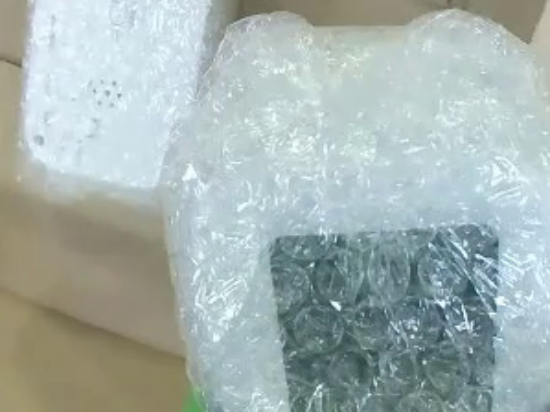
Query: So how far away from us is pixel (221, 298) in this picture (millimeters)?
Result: approximately 112 millimeters
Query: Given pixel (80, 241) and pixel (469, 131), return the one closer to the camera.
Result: pixel (469, 131)
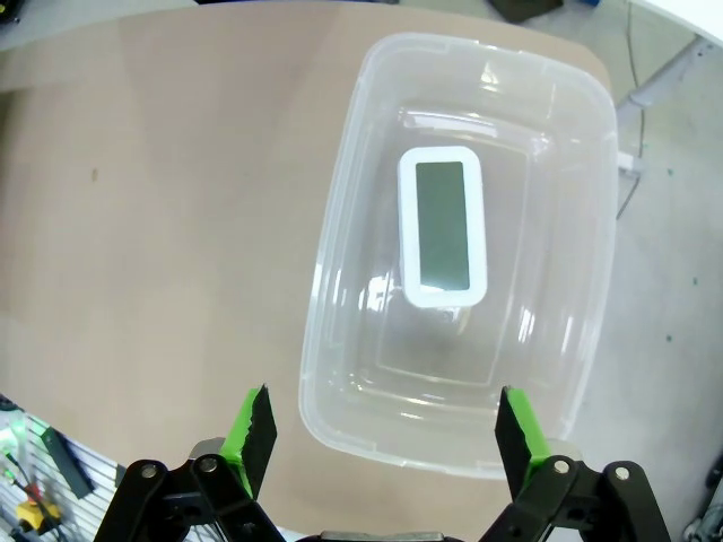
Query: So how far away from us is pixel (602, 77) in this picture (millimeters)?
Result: approximately 361 millimeters
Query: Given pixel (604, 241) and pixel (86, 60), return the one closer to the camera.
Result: pixel (604, 241)
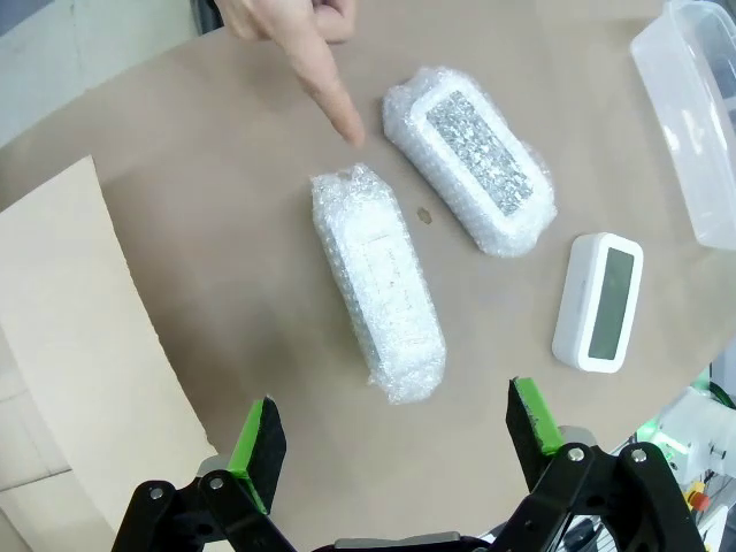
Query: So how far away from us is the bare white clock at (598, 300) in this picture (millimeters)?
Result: approximately 358 millimeters
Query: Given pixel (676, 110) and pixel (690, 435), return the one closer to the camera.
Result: pixel (676, 110)
